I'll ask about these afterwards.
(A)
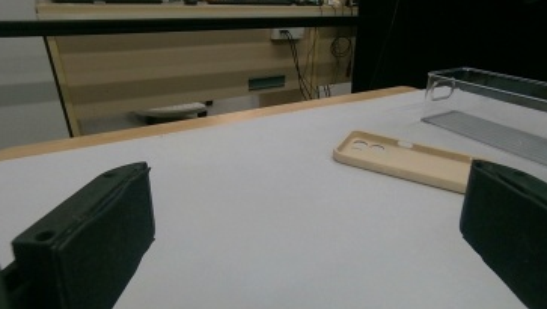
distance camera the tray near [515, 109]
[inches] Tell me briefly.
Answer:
The tray near [515, 109] sits about 16 inches away.
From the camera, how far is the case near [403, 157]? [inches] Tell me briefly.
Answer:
It's roughly 15 inches from the lens.
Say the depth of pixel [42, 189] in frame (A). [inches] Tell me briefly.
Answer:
Approximately 12 inches.
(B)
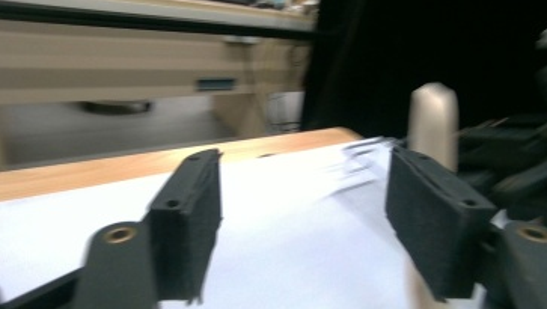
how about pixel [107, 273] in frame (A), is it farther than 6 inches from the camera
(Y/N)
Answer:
N
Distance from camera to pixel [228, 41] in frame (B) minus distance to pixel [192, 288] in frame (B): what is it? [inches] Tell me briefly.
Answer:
56 inches behind.
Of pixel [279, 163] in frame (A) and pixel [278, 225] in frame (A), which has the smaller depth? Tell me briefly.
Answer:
Pretty sure it's pixel [278, 225] in frame (A).
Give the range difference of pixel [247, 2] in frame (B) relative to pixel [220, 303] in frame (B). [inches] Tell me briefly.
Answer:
Roughly 53 inches farther from the camera.
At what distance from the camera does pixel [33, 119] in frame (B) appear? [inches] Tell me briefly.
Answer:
It's about 70 inches away.
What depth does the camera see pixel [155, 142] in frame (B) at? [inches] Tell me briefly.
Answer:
Approximately 70 inches.
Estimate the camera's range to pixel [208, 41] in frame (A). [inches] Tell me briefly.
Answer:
The camera is 57 inches from pixel [208, 41] in frame (A).
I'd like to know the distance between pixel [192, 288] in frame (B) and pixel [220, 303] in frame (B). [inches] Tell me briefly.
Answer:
Roughly 9 inches.
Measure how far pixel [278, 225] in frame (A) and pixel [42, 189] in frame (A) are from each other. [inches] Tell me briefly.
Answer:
It's about 9 inches.
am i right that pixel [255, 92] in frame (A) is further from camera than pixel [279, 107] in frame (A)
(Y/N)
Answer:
Y
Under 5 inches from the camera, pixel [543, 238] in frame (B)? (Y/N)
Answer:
Y
